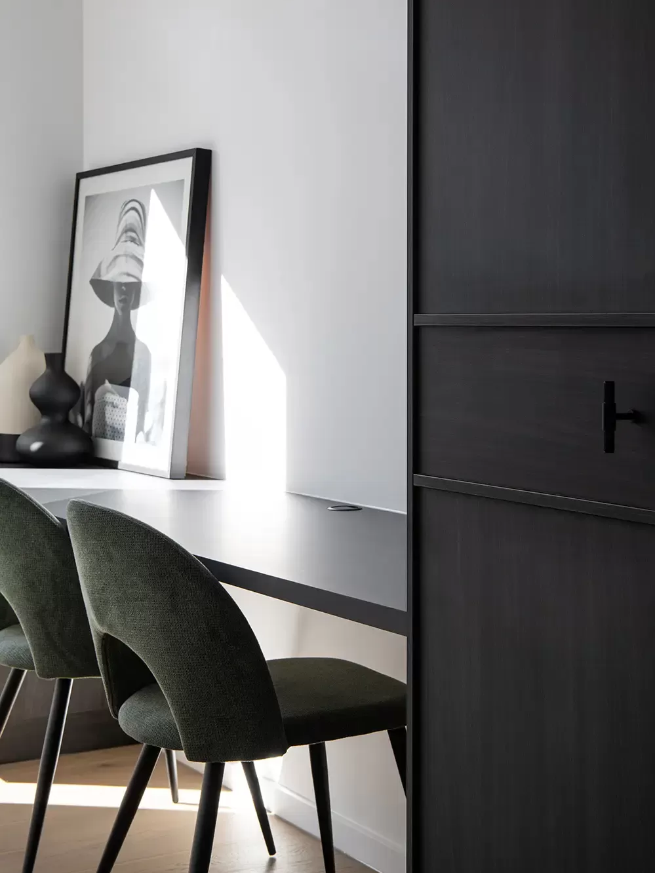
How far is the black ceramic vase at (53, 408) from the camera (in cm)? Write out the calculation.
Edges: (53, 353), (53, 465)
Physical size ≈ 35.5 cm
Size in the image = 465 − 353 = 112 px
Focal length ≈ 1140 px
Distance from the camera = focal length × physical size / size in the image = 1140 × 35.5 / 112 = 361.3 cm
